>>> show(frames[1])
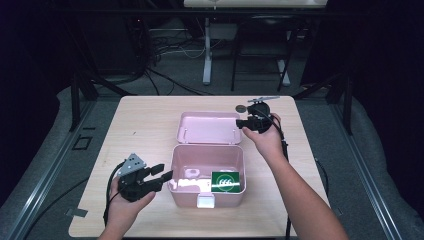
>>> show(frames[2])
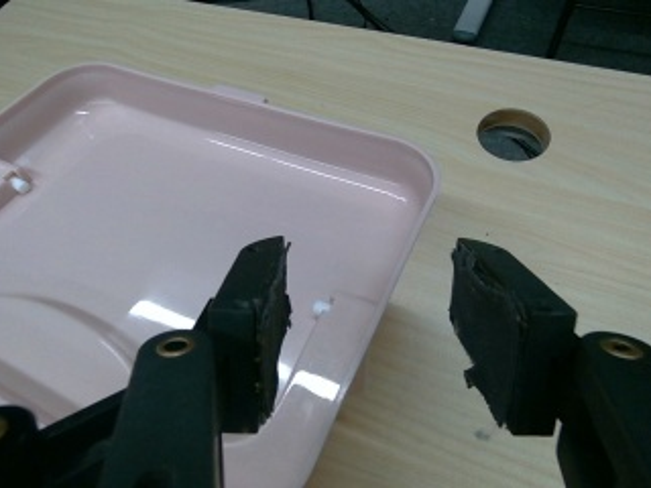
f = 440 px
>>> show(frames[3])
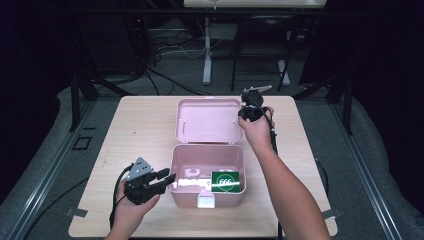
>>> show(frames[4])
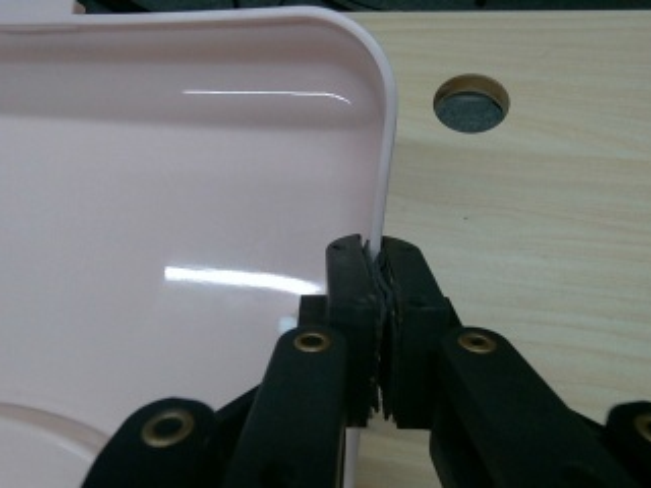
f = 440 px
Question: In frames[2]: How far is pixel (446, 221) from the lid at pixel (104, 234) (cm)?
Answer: 20 cm.

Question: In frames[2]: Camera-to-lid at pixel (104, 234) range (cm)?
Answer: 21 cm.

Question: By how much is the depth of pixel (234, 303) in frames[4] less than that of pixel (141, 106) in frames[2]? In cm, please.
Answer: 7 cm.

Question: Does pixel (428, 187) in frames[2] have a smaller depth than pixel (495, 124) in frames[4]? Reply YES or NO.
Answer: YES.

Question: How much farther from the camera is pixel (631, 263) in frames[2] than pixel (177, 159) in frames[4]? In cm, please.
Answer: 6 cm.

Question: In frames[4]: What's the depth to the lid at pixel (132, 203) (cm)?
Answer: 19 cm.

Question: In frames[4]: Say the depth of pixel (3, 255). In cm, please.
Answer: 20 cm.

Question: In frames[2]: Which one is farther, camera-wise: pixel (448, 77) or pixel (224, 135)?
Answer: Pixel (448, 77).

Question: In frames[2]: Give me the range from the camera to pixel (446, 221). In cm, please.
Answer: 28 cm.

